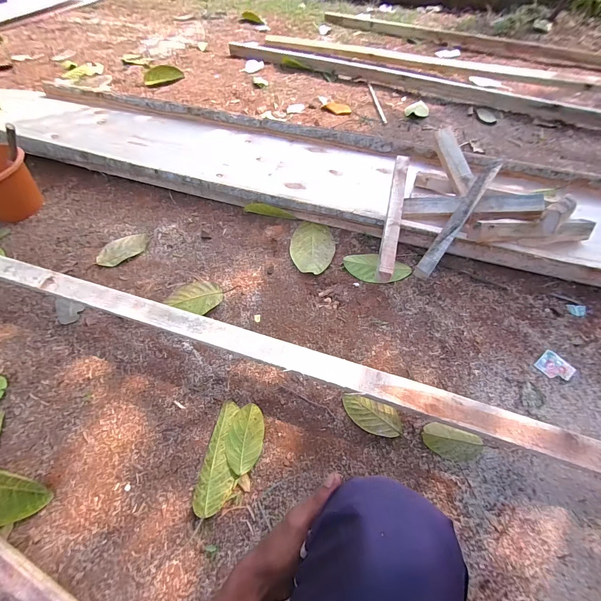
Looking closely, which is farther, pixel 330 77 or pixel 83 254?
pixel 330 77

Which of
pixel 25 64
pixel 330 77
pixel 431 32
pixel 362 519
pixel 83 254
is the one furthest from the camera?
pixel 431 32

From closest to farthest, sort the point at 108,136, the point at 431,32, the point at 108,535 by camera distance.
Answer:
the point at 108,535 < the point at 108,136 < the point at 431,32

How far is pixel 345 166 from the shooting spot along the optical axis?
3.876 ft

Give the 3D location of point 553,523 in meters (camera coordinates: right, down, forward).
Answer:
(0.475, 0.419, 0.580)

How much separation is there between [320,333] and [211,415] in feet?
1.070

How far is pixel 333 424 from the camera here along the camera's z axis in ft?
2.234

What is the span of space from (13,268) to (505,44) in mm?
2866

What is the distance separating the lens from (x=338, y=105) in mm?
1474

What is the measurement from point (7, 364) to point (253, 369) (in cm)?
61.5

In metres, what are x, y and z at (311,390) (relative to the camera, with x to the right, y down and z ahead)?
(0.025, 0.209, 0.720)

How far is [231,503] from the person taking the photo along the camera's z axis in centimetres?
60.1

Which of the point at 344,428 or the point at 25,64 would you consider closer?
the point at 344,428

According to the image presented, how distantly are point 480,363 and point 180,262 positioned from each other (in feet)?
2.880

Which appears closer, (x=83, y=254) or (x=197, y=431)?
(x=197, y=431)

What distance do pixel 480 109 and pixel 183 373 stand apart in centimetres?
175.3

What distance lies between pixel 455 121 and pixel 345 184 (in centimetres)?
74.4

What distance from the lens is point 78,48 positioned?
2.025 metres

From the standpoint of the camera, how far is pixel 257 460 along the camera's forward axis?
64.5cm

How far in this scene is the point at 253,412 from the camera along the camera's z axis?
0.678 meters

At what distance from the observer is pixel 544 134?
4.475ft

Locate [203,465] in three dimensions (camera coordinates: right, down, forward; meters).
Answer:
(-0.199, 0.338, 0.633)

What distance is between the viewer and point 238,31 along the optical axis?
2.229 meters
